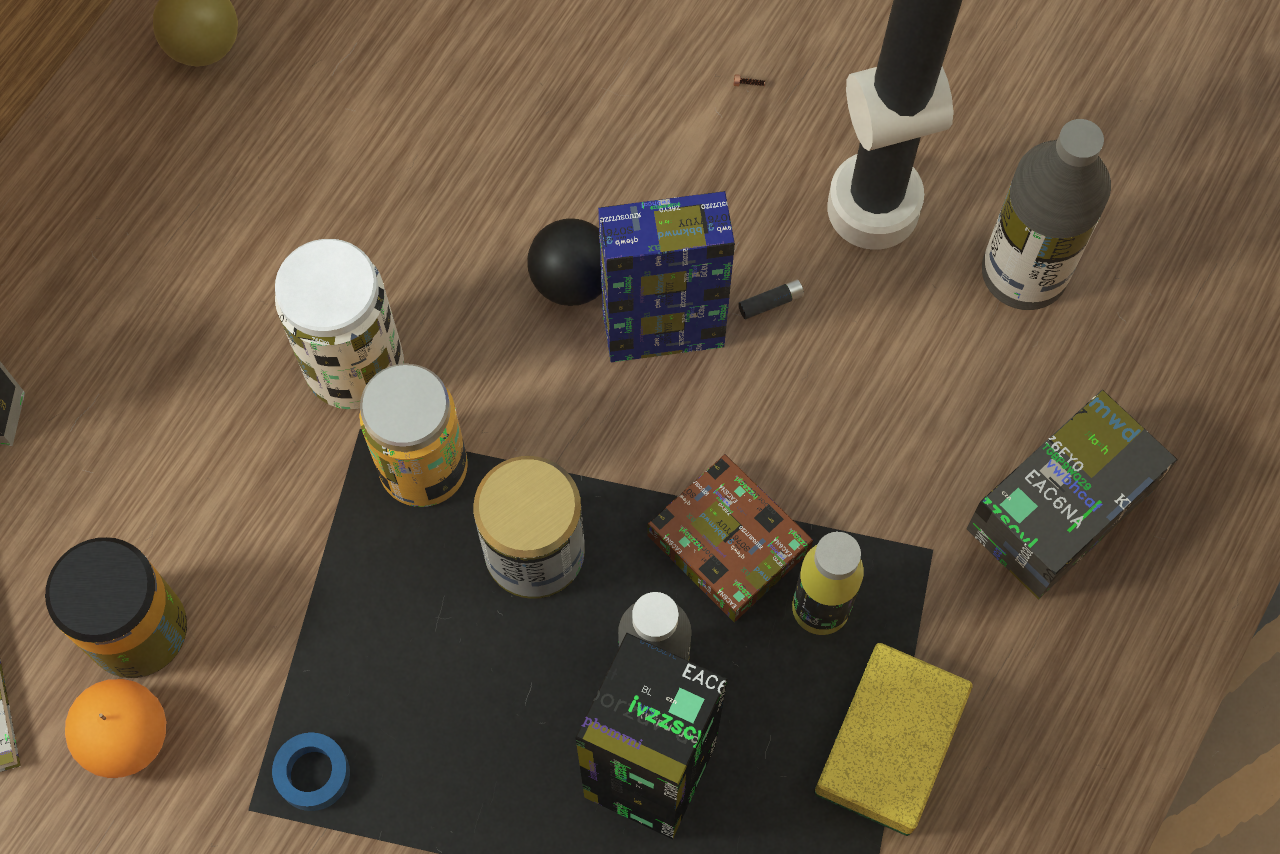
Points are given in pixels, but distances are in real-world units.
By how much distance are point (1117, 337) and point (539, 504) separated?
1.585 ft

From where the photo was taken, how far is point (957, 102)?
5.196 ft

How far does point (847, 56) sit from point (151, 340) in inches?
23.66

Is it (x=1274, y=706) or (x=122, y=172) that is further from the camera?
(x=122, y=172)

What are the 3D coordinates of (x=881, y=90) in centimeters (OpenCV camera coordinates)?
(16.7, -23.2, 135.3)

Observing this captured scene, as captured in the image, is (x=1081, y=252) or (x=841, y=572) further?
(x=1081, y=252)

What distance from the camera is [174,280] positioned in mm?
1528

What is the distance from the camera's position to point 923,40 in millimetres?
1270

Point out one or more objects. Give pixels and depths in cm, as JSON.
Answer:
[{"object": "box", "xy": [1070, 493], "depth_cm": 139.6}, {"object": "sponge", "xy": [893, 739], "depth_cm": 136.4}]

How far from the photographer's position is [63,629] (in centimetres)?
131.8

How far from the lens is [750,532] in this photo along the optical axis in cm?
142.1

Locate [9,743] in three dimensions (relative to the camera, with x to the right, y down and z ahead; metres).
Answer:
(-0.444, 0.223, 1.381)

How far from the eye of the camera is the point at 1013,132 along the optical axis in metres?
1.574

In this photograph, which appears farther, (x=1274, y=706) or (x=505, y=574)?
(x=505, y=574)

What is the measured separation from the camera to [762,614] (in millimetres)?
1431

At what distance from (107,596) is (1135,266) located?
0.812 m

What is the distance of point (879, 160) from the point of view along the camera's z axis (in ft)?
4.703

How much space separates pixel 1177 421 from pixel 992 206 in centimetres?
22.3
